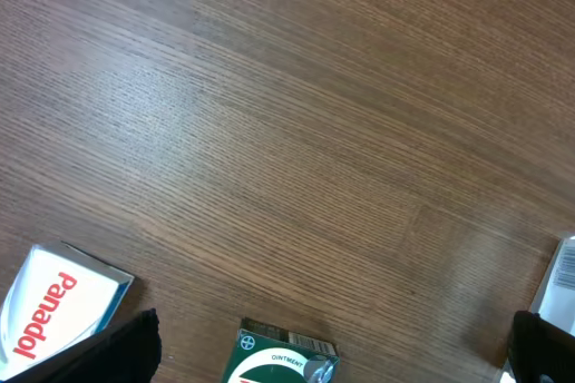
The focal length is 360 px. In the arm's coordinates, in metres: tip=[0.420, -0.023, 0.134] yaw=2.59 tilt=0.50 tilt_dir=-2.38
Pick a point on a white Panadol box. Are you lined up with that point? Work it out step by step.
White Panadol box: at (47, 317)
Going straight down, the gripper lands at: (304, 259)
Error right in the picture ≈ -0.139 m
Error up in the picture ≈ -0.027 m
Picture right, in the arm's axes = (cos(yaw), sin(yaw)) = (cos(2.59), sin(2.59)) = (-0.852, 0.524)
Picture up, in the arm's axes = (-sin(yaw), cos(yaw)) = (-0.524, -0.852)
Move = error right · picture right + error up · picture up = -0.139 · (-0.852, 0.524) + (-0.027) · (-0.524, -0.852) = (0.133, -0.050) m
Target = tip + move = (0.420, -0.023) + (0.133, -0.050) = (0.553, -0.073) m
Distance to move = √(0.133² + (-0.050)²) = 0.142 m
Lined up (within 0.02 m)? 0.142 ≥ 0.02, so no
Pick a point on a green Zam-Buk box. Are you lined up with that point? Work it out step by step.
Green Zam-Buk box: at (280, 369)
Going straight down, the gripper lands at: (304, 259)
Error right in the picture ≈ -0.015 m
Error up in the picture ≈ -0.060 m
Picture right, in the arm's axes = (cos(yaw), sin(yaw)) = (cos(2.59), sin(2.59)) = (-0.852, 0.524)
Picture up, in the arm's axes = (-sin(yaw), cos(yaw)) = (-0.524, -0.852)
Move = error right · picture right + error up · picture up = -0.015 · (-0.852, 0.524) + (-0.060) · (-0.524, -0.852) = (0.044, 0.043) m
Target = tip + move = (0.420, -0.023) + (0.044, 0.043) = (0.464, 0.020) m
Distance to move = √(0.044² + 0.043²) = 0.062 m
Lined up (within 0.02 m)? 0.062 ≥ 0.02, so no
